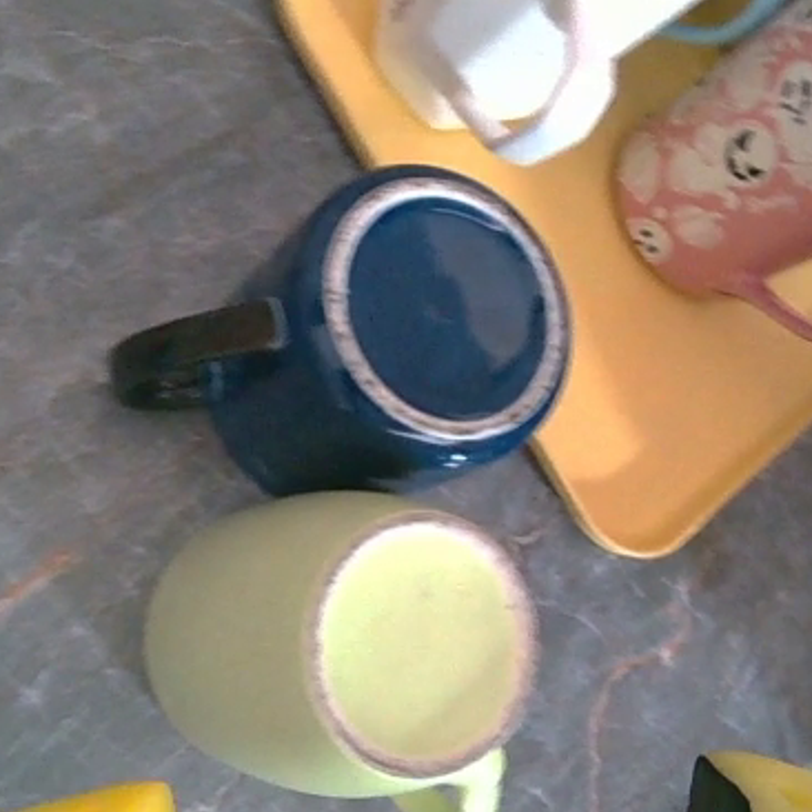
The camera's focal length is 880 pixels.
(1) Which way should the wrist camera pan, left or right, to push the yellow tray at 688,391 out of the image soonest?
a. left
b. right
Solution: a
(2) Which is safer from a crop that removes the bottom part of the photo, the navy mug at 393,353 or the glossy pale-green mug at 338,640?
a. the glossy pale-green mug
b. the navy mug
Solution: b
